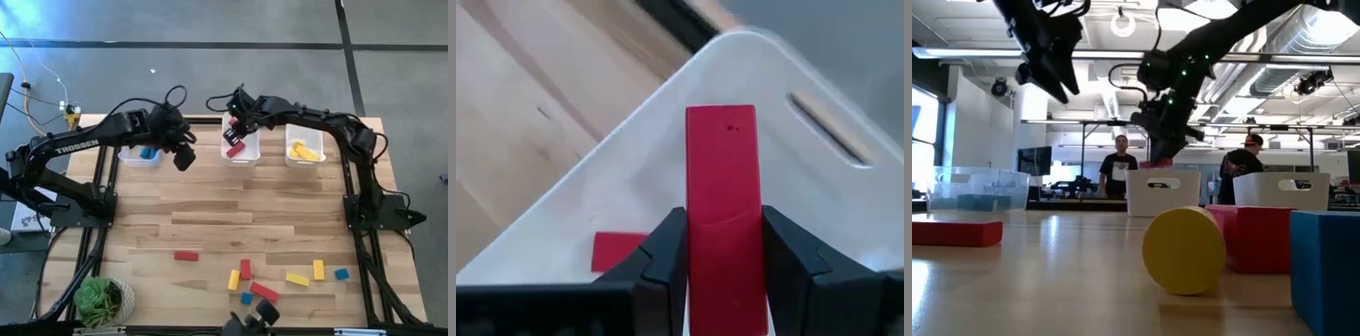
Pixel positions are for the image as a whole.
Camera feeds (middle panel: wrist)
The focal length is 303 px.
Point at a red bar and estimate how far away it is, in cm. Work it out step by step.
Pixel: (723, 158)
Endpoints: (688, 222), (761, 219)
Size in pixels = sqrt((761 - 688)^2 + (222 - 219)^2) = 73 px
True size ≈ 2.3 cm
Distance = focal length * true size / size in pixels = 303 * 2.3 / 73 = 9.5 cm
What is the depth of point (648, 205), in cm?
20.6
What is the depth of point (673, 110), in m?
0.21
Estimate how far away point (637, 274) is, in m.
0.06
